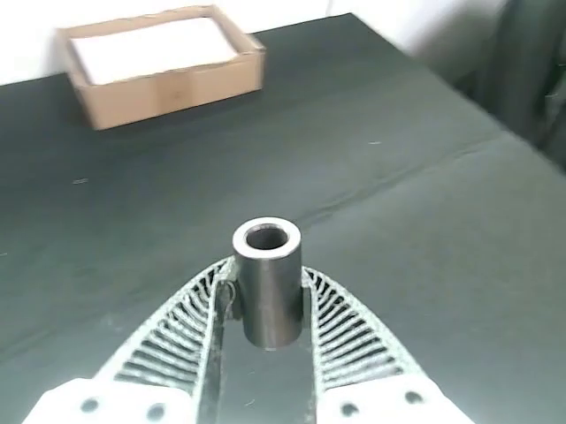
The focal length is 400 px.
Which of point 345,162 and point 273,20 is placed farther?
point 273,20

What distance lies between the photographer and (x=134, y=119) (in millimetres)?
404

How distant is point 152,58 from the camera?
0.414m

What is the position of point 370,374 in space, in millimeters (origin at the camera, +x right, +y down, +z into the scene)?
(16, 35, 85)

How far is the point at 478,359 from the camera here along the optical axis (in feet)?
0.987

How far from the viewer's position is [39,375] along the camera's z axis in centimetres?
25.4

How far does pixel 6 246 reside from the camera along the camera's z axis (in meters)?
0.306

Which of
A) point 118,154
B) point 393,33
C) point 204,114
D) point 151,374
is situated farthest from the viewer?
point 393,33

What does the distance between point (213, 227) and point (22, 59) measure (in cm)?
28.1

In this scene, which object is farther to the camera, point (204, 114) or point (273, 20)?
point (273, 20)

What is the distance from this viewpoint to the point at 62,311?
282mm

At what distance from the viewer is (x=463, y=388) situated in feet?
0.938

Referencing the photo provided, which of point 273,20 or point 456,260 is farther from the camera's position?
point 273,20

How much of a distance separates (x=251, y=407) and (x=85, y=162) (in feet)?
0.856

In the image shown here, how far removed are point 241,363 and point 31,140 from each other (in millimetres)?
291

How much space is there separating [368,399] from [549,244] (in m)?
0.379

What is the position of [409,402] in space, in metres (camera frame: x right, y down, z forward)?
(0.022, 0.037, 0.077)

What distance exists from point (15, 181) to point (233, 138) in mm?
196

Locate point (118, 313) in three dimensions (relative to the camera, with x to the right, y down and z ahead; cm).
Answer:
(-12.5, 7.2, 28.6)

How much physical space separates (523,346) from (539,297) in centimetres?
5.3

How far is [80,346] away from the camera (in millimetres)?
269

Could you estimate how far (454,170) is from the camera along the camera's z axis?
1.395 feet

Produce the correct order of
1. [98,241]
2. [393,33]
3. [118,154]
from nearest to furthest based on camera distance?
[98,241]
[118,154]
[393,33]
